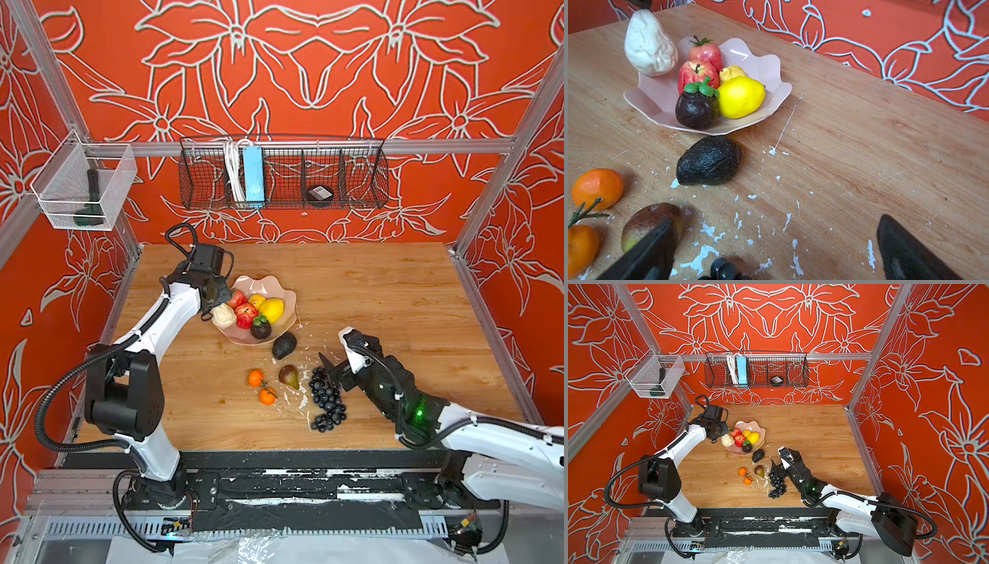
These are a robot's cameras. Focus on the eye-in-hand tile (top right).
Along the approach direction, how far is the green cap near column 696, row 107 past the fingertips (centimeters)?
19.4
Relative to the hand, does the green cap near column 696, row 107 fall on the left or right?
left
